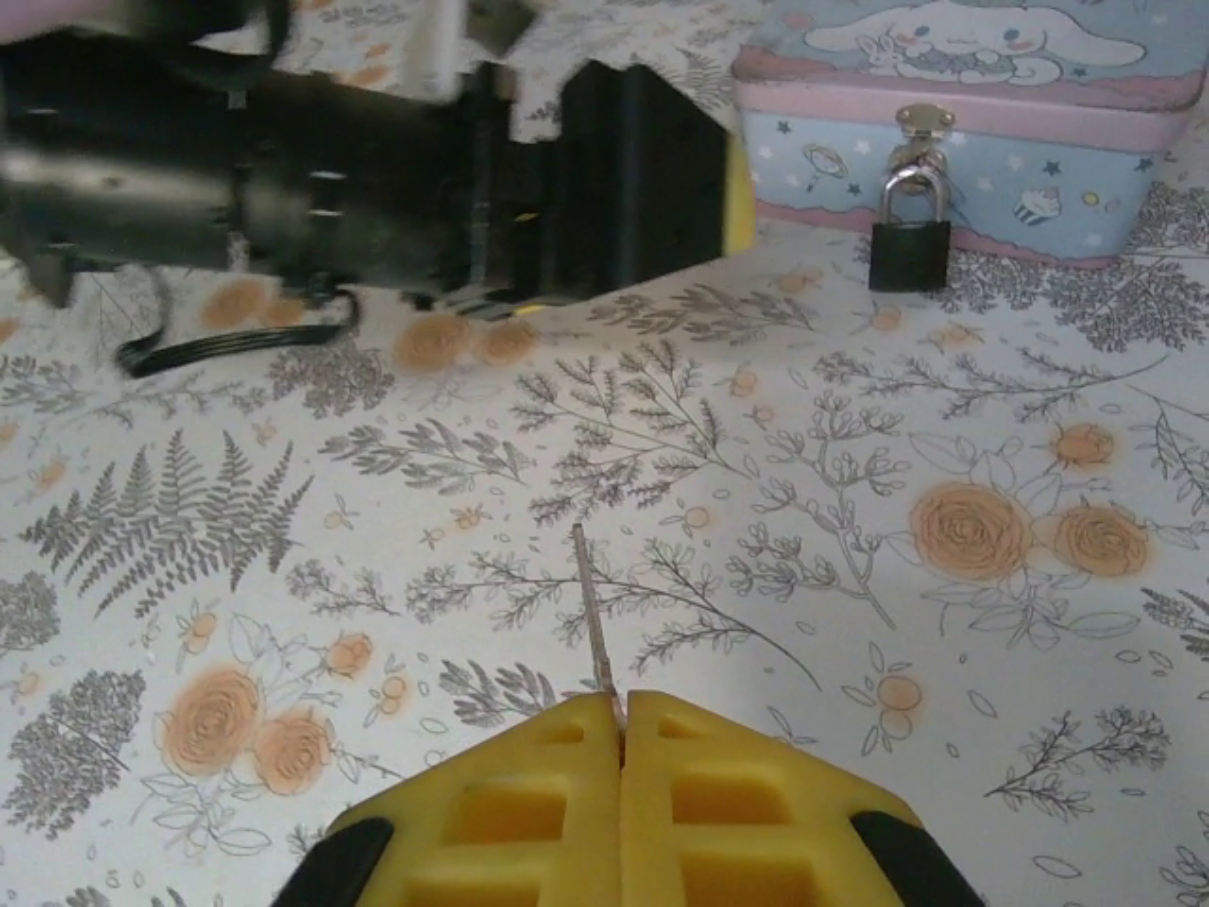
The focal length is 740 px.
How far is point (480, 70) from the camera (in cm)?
19.3
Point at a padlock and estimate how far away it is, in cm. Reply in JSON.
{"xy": [909, 256], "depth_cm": 31.6}
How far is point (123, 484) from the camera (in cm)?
36.7
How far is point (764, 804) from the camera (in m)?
0.071
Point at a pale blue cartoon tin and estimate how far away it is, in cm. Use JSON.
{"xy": [1068, 95], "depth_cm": 26.6}
